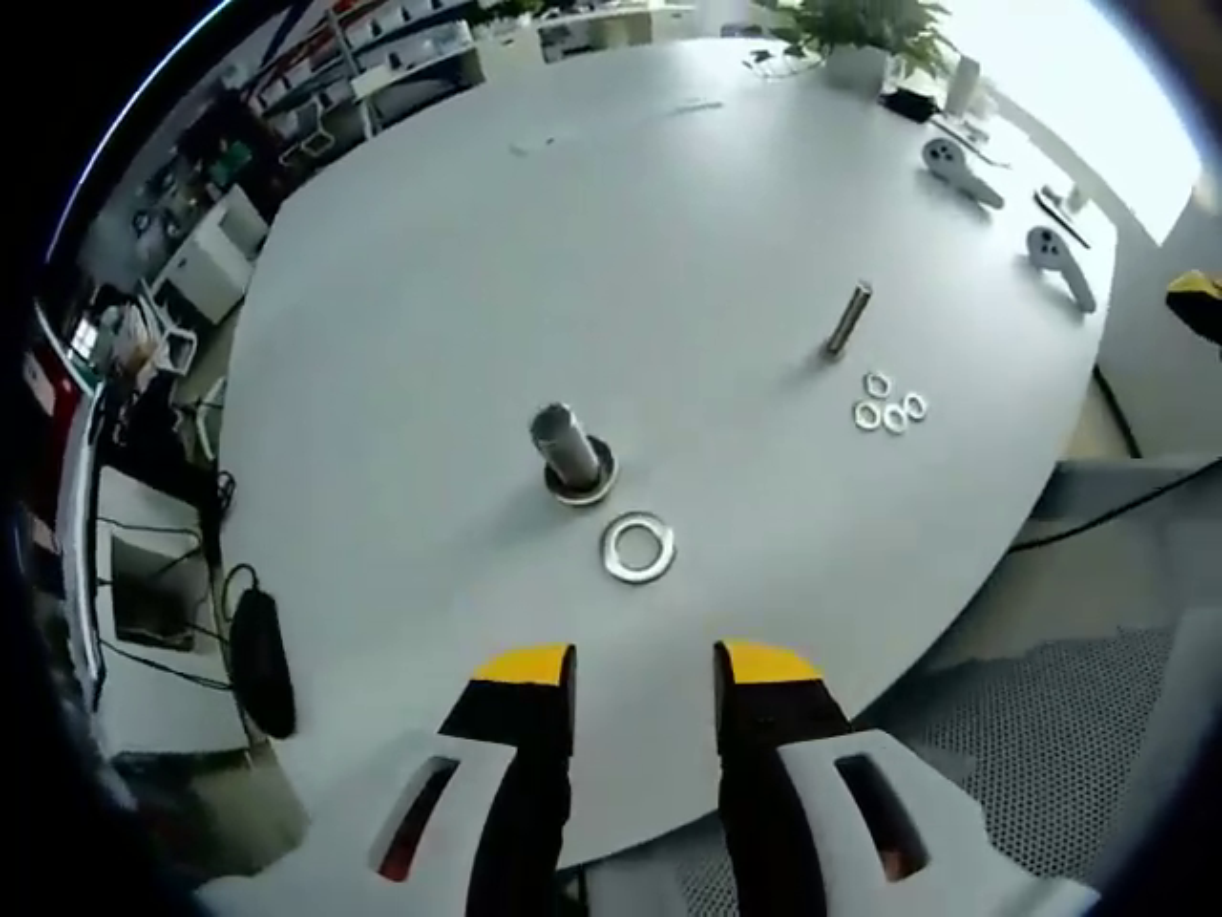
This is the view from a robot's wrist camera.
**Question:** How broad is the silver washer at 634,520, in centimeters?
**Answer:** 3.6

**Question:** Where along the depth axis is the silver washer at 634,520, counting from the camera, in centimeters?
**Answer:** 20.2

